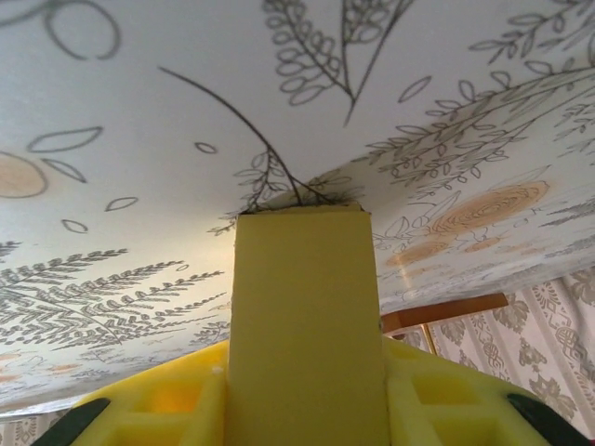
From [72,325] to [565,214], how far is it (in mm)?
209

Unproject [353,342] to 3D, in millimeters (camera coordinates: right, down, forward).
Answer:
(11, 24, 72)

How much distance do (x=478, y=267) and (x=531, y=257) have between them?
0.05m

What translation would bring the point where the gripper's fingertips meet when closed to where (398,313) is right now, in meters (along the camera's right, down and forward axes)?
(0.100, 0.060, 0.284)

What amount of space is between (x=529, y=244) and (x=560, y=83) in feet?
0.54

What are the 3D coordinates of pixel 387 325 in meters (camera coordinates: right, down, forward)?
(0.093, 0.109, 0.387)

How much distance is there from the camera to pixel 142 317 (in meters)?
0.15

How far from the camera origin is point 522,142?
82mm

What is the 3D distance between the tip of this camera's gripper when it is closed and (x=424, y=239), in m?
0.07

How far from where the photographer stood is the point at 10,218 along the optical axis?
0.207 feet

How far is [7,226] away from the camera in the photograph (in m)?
0.07

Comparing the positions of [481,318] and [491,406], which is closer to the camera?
[491,406]

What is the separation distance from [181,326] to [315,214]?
0.456 feet

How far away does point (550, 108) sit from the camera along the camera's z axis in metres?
0.07

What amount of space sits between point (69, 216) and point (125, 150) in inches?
0.93

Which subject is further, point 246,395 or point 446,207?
point 446,207

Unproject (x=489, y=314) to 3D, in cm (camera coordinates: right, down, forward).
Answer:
(31.9, 15.4, 60.8)

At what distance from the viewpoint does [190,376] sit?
0.237ft

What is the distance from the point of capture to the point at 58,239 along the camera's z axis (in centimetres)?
7.4

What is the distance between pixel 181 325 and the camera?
0.19 metres

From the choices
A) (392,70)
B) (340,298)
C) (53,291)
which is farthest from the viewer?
(53,291)

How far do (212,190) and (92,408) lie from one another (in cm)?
4.3

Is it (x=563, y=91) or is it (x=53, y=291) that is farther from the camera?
(x=53, y=291)

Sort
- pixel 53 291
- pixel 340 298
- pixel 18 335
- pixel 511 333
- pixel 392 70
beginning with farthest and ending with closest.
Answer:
pixel 511 333, pixel 18 335, pixel 53 291, pixel 340 298, pixel 392 70

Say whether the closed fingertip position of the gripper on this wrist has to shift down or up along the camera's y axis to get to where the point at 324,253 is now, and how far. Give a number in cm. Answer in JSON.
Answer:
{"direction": "up", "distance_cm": 2.8}

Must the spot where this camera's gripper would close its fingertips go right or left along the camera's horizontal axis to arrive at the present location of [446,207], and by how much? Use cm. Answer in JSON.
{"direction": "right", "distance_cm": 4.3}

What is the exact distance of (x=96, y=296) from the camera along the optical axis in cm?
11.3
